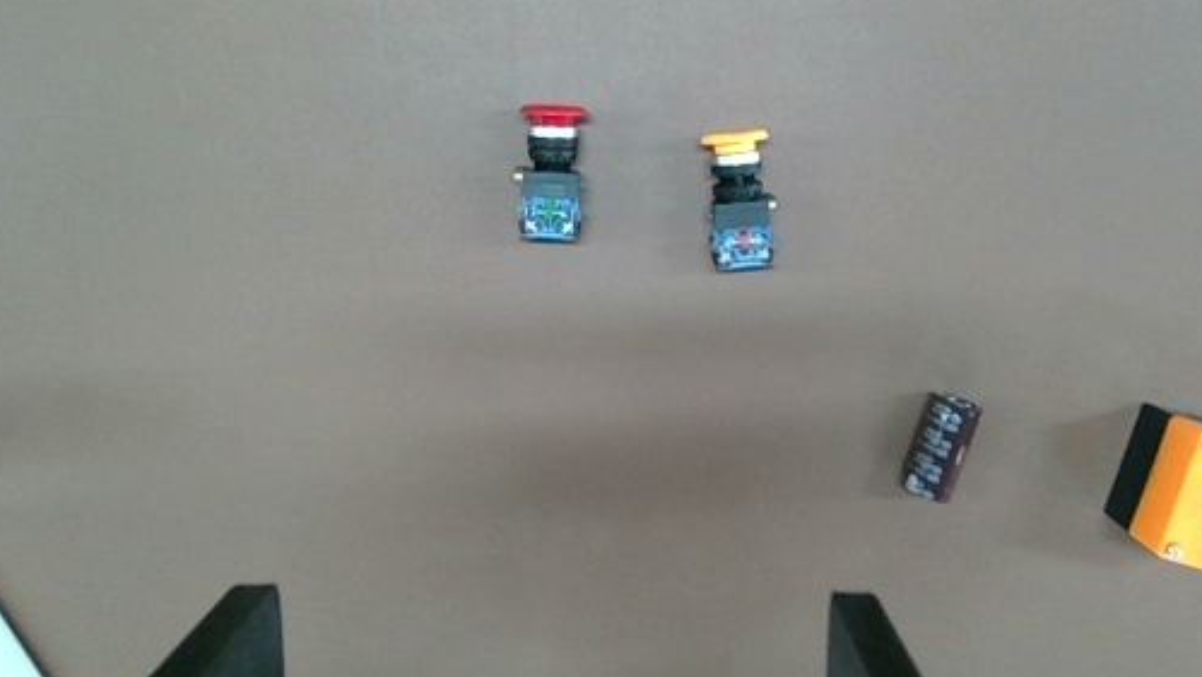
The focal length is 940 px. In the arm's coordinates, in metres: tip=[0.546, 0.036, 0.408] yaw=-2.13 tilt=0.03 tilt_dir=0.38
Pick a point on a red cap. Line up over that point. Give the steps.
Red cap: at (540, 114)
Spot straight below the gripper: (615, 305)
Error right in the image ≈ -0.040 m
Error up in the image ≈ 0.114 m
Image right, in the arm's axes = (cos(yaw), sin(yaw)) = (cos(-2.13), sin(-2.13)) = (-0.531, -0.848)
Image up, in the arm's axes = (-sin(yaw), cos(yaw)) = (0.848, -0.531)
Move = error right × image right + error up × image up = -0.040 × (-0.531, -0.848) + 0.114 × (0.848, -0.531) = (0.118, -0.027) m
Goal = tip + move = (0.546, 0.036) + (0.118, -0.027) = (0.664, 0.009) m
Distance to move = √(0.118² + (-0.027)²) = 0.121 m
Lined up before moving (within 0.02 m)? 0.121 ≥ 0.02, so no
